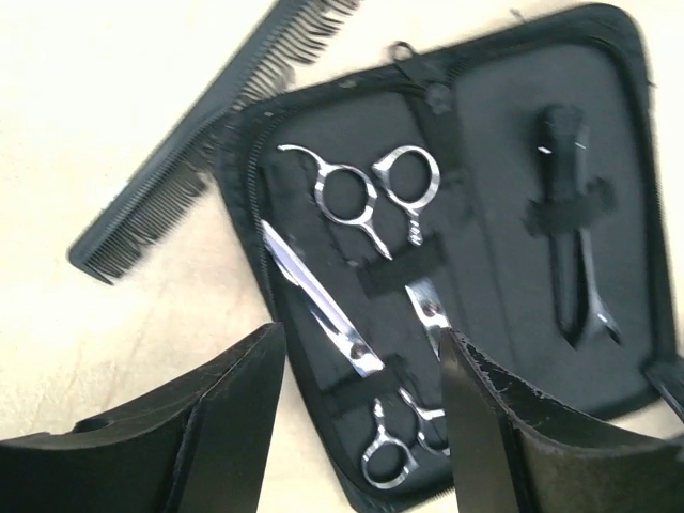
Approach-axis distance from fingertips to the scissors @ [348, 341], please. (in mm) 34mm
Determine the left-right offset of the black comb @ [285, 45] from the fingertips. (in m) left by 0.031m
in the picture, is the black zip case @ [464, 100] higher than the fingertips yes
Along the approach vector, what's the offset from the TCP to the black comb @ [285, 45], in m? 0.104m
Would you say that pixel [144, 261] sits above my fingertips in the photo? yes
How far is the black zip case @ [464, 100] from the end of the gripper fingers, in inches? 4.6in
